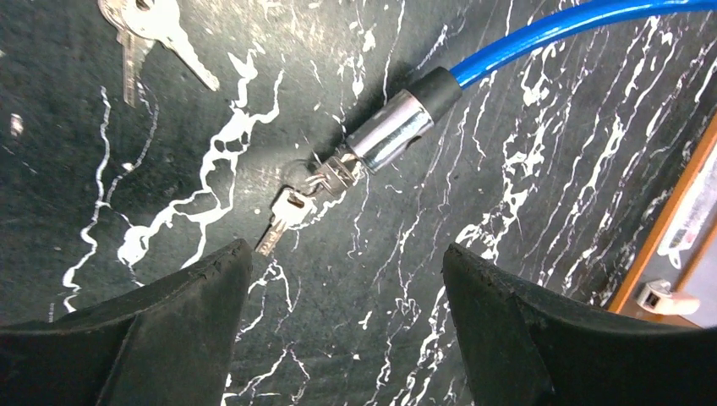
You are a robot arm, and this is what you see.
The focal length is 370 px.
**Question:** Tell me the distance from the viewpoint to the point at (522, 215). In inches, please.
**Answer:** Estimated at 11.8 inches.

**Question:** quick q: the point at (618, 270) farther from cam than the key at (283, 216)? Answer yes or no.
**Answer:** yes

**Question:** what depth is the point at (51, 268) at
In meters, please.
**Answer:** Close to 0.156 meters.

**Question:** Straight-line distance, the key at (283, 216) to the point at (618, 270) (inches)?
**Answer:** approx 17.6 inches

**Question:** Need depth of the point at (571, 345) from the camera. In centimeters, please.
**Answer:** 6.4 centimeters.

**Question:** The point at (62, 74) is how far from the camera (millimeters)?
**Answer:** Estimated at 131 millimeters.

